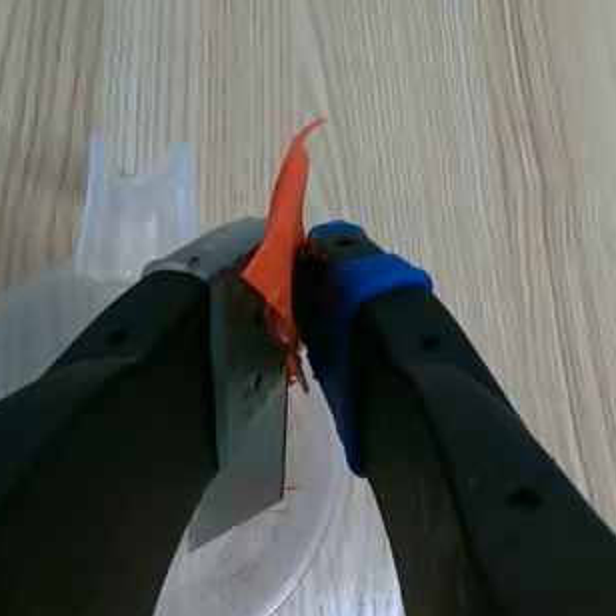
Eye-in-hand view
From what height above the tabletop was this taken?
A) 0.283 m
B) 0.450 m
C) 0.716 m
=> A
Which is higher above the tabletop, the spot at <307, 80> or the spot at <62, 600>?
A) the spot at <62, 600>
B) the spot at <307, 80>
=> A
